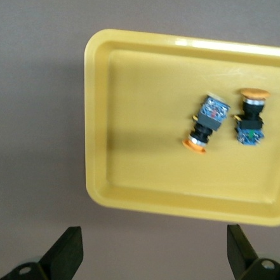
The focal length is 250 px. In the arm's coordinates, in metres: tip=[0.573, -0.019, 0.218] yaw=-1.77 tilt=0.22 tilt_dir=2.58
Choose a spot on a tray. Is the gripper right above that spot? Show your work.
Tray: pixel (131, 196)
Spot straight below the gripper: (173, 133)
Offset right in the picture ≈ -0.068 m
Offset up in the picture ≈ -0.102 m
Picture right, in the arm's axes = (cos(yaw), sin(yaw)) = (cos(-1.77), sin(-1.77)) = (-0.198, -0.980)
Picture up, in the arm's axes = (-sin(yaw), cos(yaw)) = (0.980, -0.198)
Move = offset right × picture right + offset up × picture up = -0.068 × (-0.198, -0.980) + (-0.102) × (0.980, -0.198) = (-0.086, 0.087) m
Goal = tip + move = (0.573, -0.019) + (-0.086, 0.087) = (0.487, 0.068) m
Length of the move = √((-0.086)² + 0.087²) = 0.122 m
Lined up (within 0.02 m)? 0.122 ≥ 0.02, so no
